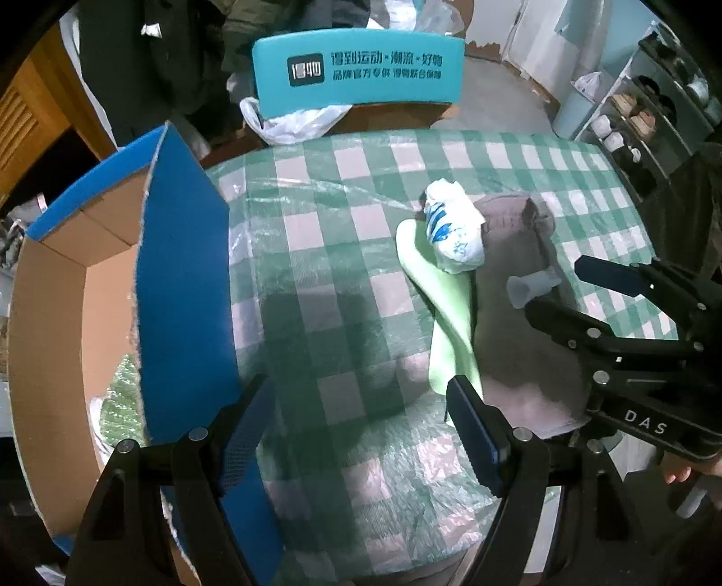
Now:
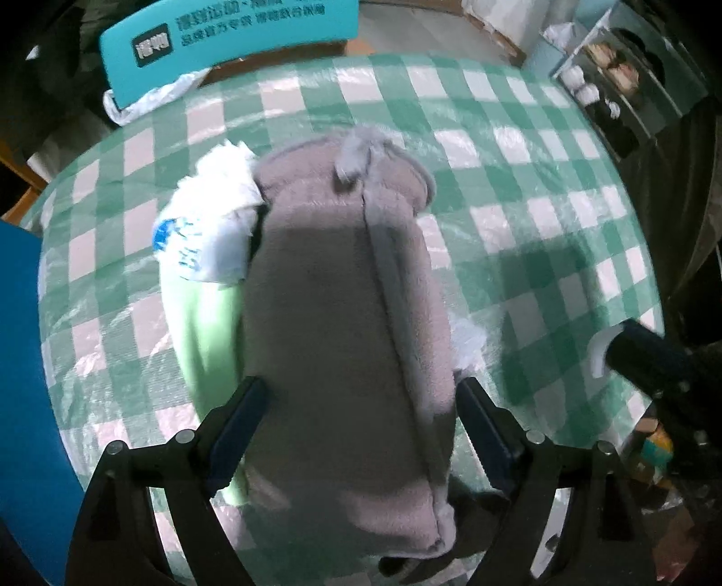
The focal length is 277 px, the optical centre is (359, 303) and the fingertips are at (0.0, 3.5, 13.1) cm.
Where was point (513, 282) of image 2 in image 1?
[586, 286]
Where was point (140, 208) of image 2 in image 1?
[365, 208]
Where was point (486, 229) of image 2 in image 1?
[570, 255]
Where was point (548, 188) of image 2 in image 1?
[598, 230]
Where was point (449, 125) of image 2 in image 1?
[546, 188]
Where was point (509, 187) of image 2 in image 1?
[578, 230]
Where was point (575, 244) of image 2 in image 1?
[615, 265]
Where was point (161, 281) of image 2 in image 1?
[403, 263]
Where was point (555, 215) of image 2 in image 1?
[603, 247]
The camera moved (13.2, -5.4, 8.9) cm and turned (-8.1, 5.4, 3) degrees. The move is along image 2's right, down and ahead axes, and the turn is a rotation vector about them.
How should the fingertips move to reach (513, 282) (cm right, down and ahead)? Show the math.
In image 1: (586, 286)
Lens distortion: too large to triangulate
Estimated depth ≈ 17.4 cm
Right of the camera ≈ 10.9 cm
Down from the camera ≈ -1.5 cm
Offset = (right, down, depth) - fingertips = (10.9, -1.5, 17.4) - (0.0, 3.5, 13.1) = (10.9, -5.0, 4.3) cm
Between the fingers? no
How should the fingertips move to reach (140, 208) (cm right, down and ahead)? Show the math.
In image 1: (365, 208)
Lens distortion: too large to triangulate
Estimated depth ≈ 13.9 cm
Right of the camera ≈ -15.3 cm
Down from the camera ≈ -6.6 cm
Offset = (right, down, depth) - fingertips = (-15.3, -6.6, 13.9) - (0.0, 3.5, 13.1) = (-15.3, -10.1, 0.8) cm
Between the fingers? no
